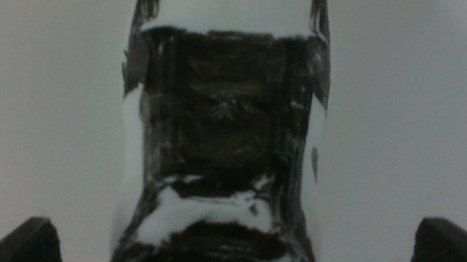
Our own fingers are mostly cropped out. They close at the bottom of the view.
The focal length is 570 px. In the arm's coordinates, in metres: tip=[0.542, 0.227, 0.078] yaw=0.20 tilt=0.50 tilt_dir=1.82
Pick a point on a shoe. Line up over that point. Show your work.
Shoe: pixel (228, 117)
Spot straight below the gripper: (239, 256)
Gap right in the picture ≈ -0.003 m
Gap up in the picture ≈ 0.027 m
Picture right, in the arm's axes = (cos(yaw), sin(yaw)) = (cos(0.20), sin(0.20)) = (0.980, 0.199)
Picture up, in the arm's axes = (-sin(yaw), cos(yaw)) = (-0.199, 0.980)
Move = gap right × picture right + gap up × picture up = -0.003 × (0.980, 0.199) + 0.027 × (-0.199, 0.980) = (-0.008, 0.026) m
New position = tip + move = (0.542, 0.227) + (-0.008, 0.026) = (0.534, 0.253) m
Length of the move = √((-0.008)² + 0.026²) = 0.027 m
Already lined up (within 0.02 m)? 0.027 ≥ 0.02, so no
